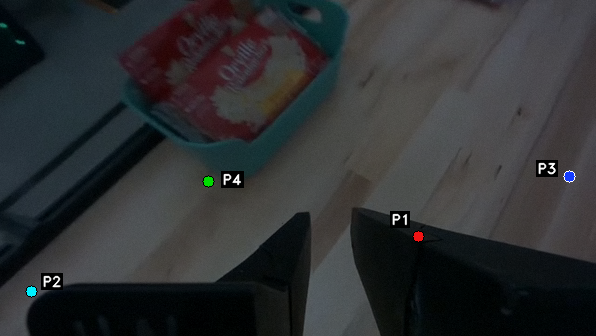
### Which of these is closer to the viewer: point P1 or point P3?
point P1

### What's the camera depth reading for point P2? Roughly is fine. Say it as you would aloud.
twenty-seven centimetres

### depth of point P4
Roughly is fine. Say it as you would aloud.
thirty-one centimetres

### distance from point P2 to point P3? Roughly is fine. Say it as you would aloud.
forty-eight centimetres

